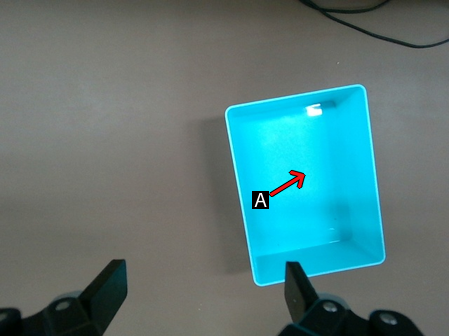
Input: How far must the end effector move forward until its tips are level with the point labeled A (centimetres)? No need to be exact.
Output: 40 centimetres
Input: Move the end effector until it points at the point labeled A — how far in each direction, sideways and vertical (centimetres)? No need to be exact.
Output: 17 centimetres right / 0 centimetres up
